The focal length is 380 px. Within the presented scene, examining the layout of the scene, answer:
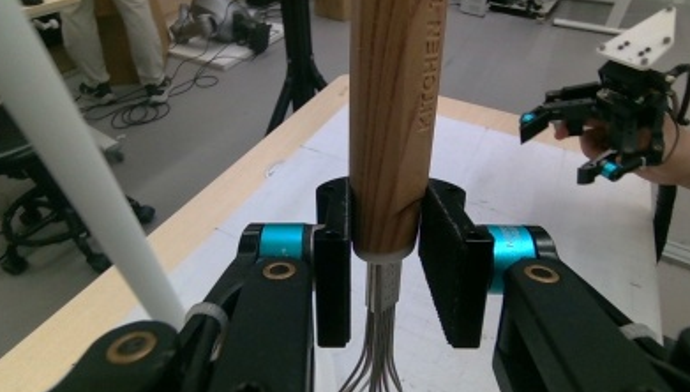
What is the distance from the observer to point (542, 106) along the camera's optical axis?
1.446 feet

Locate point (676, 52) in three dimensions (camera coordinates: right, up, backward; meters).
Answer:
(2.261, 0.980, -2.552)

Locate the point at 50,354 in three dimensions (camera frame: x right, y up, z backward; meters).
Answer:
(-0.291, -0.156, -0.381)

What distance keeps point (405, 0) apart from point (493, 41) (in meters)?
2.904

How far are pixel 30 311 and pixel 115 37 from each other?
136.8 cm

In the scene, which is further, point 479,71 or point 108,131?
point 479,71

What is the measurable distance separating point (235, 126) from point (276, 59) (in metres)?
0.750

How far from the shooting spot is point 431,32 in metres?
0.080

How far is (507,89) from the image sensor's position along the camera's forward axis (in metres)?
2.105

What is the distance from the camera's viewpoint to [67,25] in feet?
5.278

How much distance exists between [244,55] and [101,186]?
2356 millimetres

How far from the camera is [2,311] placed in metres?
1.122

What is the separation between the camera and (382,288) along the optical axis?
0.314 ft

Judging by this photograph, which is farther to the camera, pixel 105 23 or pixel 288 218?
pixel 105 23

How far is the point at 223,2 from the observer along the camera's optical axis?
232.6 cm

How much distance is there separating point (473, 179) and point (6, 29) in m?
0.539

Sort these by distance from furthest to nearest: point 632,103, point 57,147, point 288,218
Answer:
1. point 288,218
2. point 632,103
3. point 57,147

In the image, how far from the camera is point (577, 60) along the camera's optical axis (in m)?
2.378

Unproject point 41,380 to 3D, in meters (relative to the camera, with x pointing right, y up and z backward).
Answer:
(-0.284, -0.173, -0.361)

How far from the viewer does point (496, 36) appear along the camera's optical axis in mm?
2673

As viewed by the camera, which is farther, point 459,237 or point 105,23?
point 105,23

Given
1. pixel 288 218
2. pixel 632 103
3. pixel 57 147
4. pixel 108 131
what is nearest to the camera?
pixel 57 147

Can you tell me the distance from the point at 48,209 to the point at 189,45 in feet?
4.712
